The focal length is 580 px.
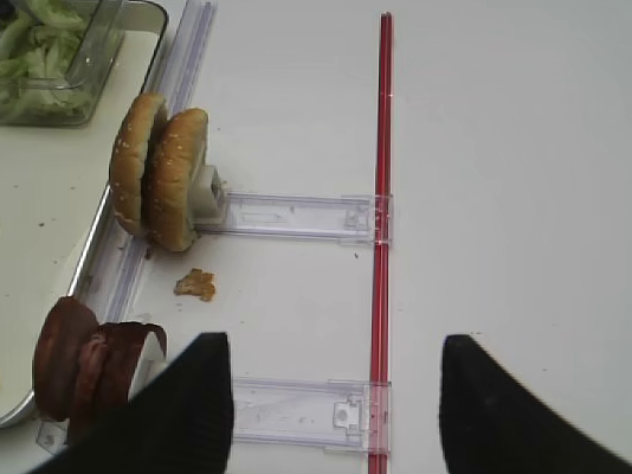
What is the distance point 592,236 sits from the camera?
388 mm

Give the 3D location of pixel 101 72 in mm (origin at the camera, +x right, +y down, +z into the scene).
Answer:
(-172, -132, 470)

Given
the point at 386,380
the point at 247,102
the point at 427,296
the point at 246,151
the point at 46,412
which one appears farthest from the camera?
the point at 247,102

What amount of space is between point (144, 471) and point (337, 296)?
29.7cm

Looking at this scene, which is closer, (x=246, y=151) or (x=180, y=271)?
(x=180, y=271)

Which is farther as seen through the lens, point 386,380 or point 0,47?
point 0,47

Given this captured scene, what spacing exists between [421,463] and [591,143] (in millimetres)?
272

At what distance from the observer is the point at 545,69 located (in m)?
0.479

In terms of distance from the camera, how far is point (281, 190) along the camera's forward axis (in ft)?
1.367

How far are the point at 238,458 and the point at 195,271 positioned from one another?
12.1 cm

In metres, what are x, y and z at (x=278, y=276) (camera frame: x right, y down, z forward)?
(-0.024, 0.026, 0.378)

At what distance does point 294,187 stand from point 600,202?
21.8 centimetres

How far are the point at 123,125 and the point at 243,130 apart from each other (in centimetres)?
13.1

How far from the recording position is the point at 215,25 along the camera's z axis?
20.49 inches

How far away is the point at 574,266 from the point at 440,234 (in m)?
0.088

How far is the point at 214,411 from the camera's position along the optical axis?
10.6 cm

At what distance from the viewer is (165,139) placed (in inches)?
13.39

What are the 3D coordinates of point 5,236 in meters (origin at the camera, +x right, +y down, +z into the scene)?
(-0.208, -0.001, 0.399)

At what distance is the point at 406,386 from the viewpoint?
1.104 ft

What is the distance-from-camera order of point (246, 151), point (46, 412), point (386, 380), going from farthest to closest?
point (246, 151) → point (386, 380) → point (46, 412)

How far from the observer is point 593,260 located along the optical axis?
378 mm

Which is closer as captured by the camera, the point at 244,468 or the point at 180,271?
the point at 244,468

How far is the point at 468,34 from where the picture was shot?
505mm
